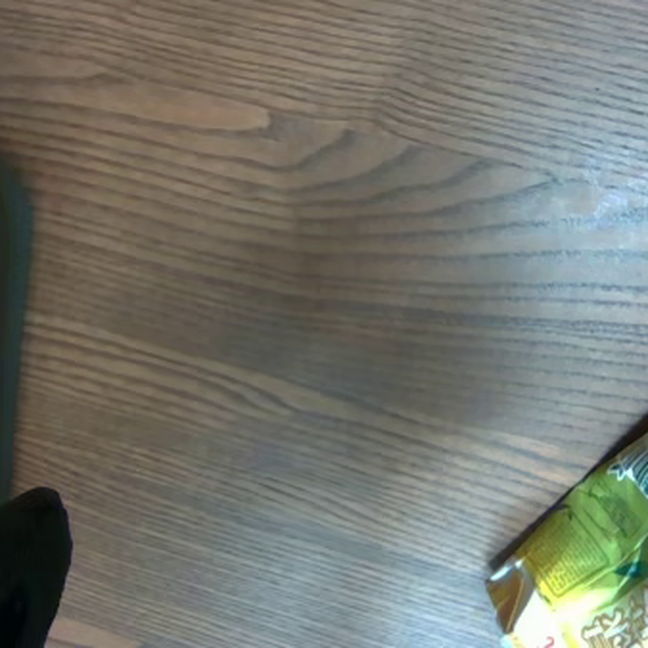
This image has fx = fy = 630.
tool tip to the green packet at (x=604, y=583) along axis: 10.9 centimetres.
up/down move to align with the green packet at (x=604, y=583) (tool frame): 14.4 centimetres down.
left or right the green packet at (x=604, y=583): Right.
